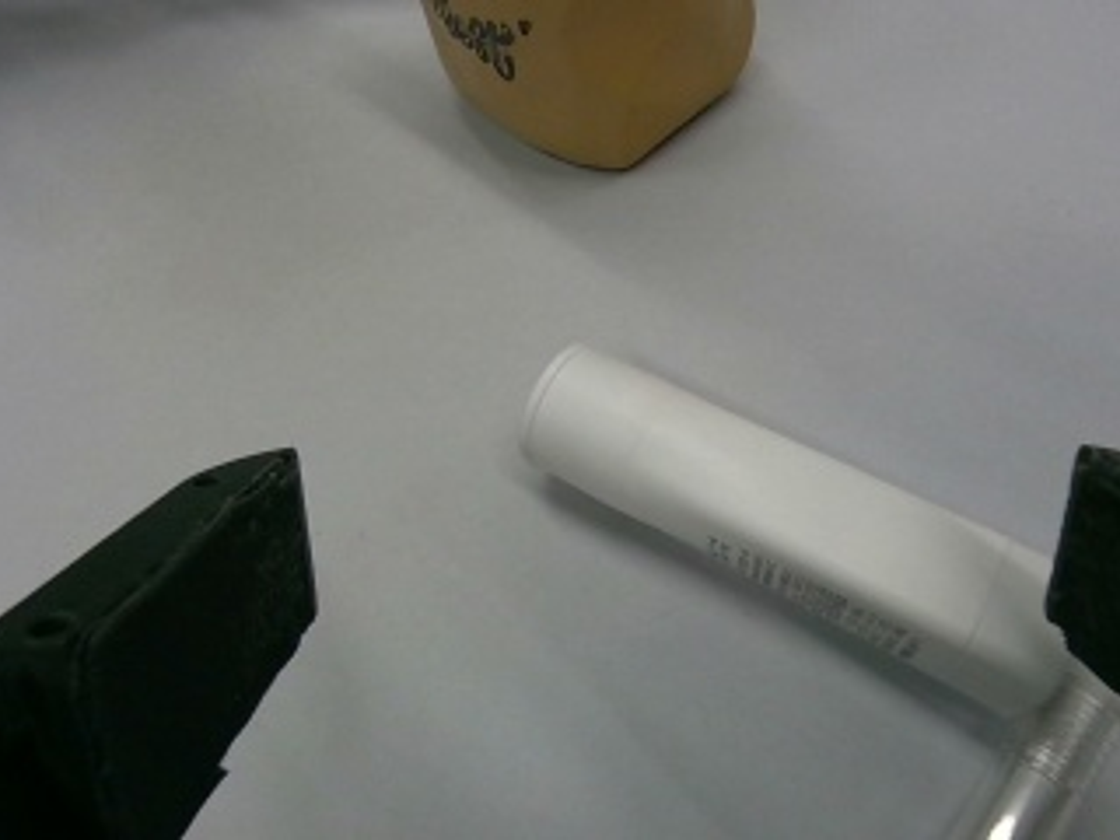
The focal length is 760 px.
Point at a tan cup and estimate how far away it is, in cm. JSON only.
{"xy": [589, 75], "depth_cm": 16.2}
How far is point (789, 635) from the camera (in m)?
0.12
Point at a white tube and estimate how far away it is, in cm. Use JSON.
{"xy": [915, 579], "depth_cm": 10.6}
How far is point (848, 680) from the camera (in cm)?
11.9
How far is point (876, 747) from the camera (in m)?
0.11
